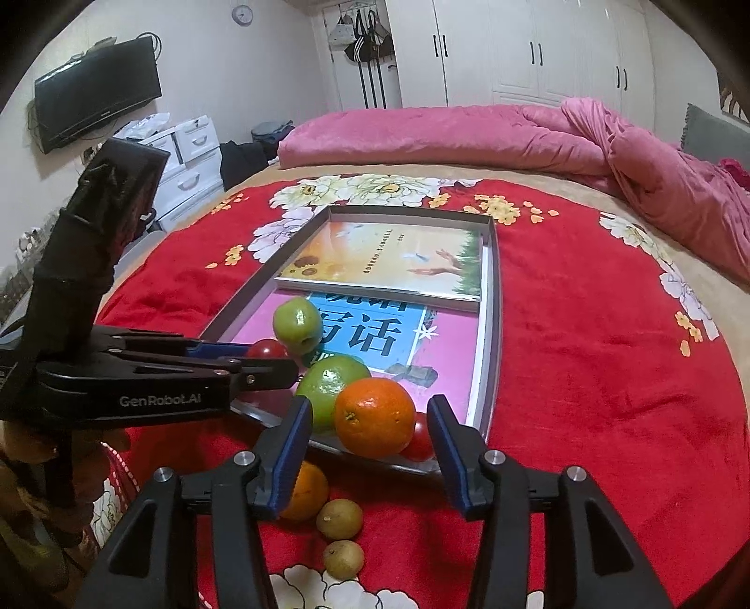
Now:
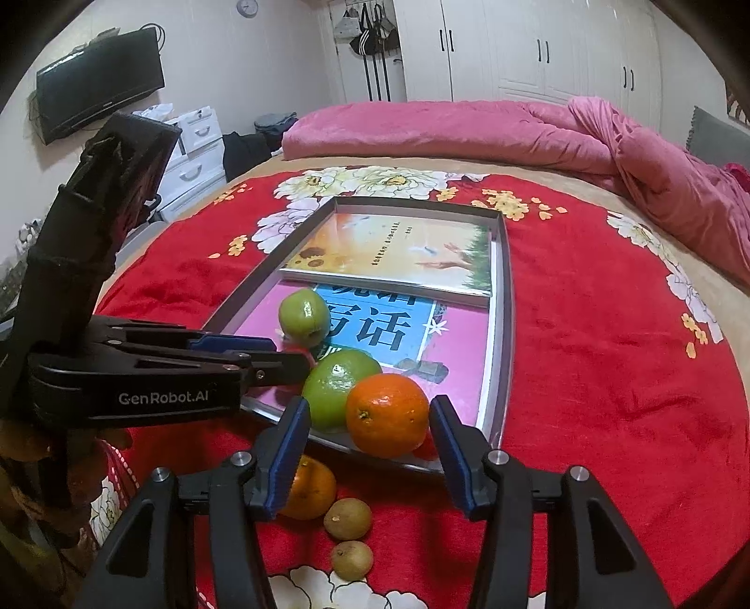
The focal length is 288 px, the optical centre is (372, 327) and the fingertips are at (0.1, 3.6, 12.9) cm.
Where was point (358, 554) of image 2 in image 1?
[349, 554]
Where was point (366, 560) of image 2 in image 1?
[357, 559]
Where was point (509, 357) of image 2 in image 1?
[499, 360]
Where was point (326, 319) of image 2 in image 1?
[318, 327]
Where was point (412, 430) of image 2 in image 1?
[397, 431]
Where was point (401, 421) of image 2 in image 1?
[387, 422]
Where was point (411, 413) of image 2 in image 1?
[396, 414]
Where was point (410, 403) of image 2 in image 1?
[395, 405]
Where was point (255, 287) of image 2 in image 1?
[251, 296]
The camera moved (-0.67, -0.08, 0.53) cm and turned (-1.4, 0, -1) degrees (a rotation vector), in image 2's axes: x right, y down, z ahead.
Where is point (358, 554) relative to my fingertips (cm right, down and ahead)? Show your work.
Match in image 1: (349, 554)
Lens distortion: too large to triangulate
Estimated depth ≈ 11.2 cm
Right of the camera ≈ -0.7 cm
Down from the camera ≈ 11.5 cm
From the fingertips = (right, down, depth) - fingertips = (-0.7, 11.5, 11.2) - (0.1, 3.6, 12.9) = (-0.8, 7.9, -1.7) cm
Between the fingers? no
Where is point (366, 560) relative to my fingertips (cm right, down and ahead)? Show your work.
Match in image 1: (357, 559)
Lens distortion: too large to triangulate
Estimated depth ≈ 11.0 cm
Right of the camera ≈ -0.3 cm
Down from the camera ≈ 11.8 cm
From the fingertips = (right, down, depth) - fingertips = (-0.3, 11.8, 11.0) - (0.1, 3.6, 12.9) = (-0.4, 8.2, -1.9) cm
Between the fingers? no
